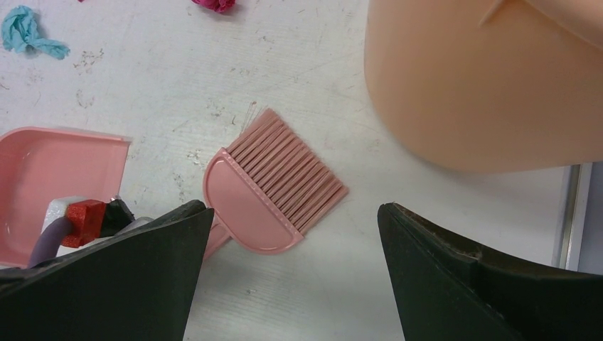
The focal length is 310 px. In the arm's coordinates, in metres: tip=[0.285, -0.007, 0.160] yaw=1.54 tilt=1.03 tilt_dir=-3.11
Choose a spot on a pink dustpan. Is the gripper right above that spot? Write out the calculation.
Pink dustpan: pixel (59, 163)
Where the gripper would land: (311, 213)
Error right in the image ≈ -0.276 m
Error up in the image ≈ 0.053 m
Image right, in the arm's axes = (cos(yaw), sin(yaw)) = (cos(1.54), sin(1.54)) = (0.031, 1.000)
Image up, in the arm's axes = (-sin(yaw), cos(yaw)) = (-1.000, 0.031)
Move = error right × image right + error up × image up = -0.276 × (0.031, 1.000) + 0.053 × (-1.000, 0.031) = (-0.062, -0.274) m
Target = tip + move = (0.285, -0.007) + (-0.062, -0.274) = (0.223, -0.281) m
Distance to move = √((-0.062)² + (-0.274)²) = 0.281 m
Lined up (within 0.02 m)? 0.281 ≥ 0.02, so no
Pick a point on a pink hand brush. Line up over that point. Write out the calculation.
Pink hand brush: pixel (273, 190)
Where the gripper would land: (311, 213)
Error right in the image ≈ -0.038 m
Error up in the image ≈ 0.023 m
Image right, in the arm's axes = (cos(yaw), sin(yaw)) = (cos(1.54), sin(1.54)) = (0.031, 1.000)
Image up, in the arm's axes = (-sin(yaw), cos(yaw)) = (-1.000, 0.031)
Move = error right × image right + error up × image up = -0.038 × (0.031, 1.000) + 0.023 × (-1.000, 0.031) = (-0.024, -0.037) m
Target = tip + move = (0.285, -0.007) + (-0.024, -0.037) = (0.261, -0.044) m
Distance to move = √((-0.024)² + (-0.037)²) = 0.044 m
Lined up before moving (within 0.02 m)? 0.044 ≥ 0.02, so no
